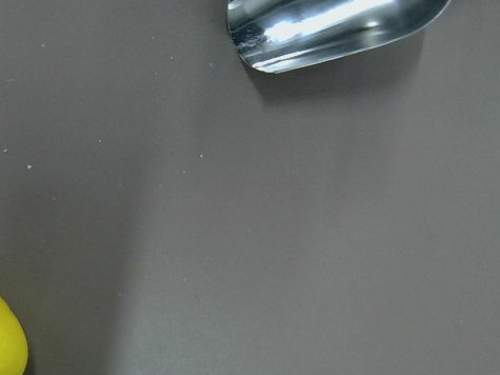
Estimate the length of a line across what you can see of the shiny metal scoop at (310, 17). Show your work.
True size ~ 13.0 cm
Opposite edges: (226, 17), (436, 17)
Apparent size = 436 - 226 = 210 px
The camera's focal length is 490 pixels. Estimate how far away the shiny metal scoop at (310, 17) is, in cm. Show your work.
Distance = focal length * true size / apparent size = 490 * 13.0 / 210 = 30.3 cm
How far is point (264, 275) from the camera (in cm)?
33.9
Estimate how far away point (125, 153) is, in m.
0.33
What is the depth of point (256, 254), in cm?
33.8
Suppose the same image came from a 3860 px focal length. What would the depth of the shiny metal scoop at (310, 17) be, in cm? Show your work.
Distance = focal length * true size / apparent size = 3860 * 13.0 / 210 = 239.0 cm
